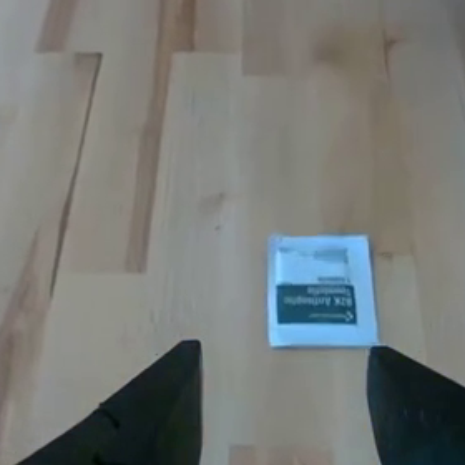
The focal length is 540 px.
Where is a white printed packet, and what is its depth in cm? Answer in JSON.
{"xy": [321, 274], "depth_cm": 25.8}
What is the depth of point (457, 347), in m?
0.242
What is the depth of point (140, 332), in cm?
24.7
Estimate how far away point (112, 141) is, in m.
0.300
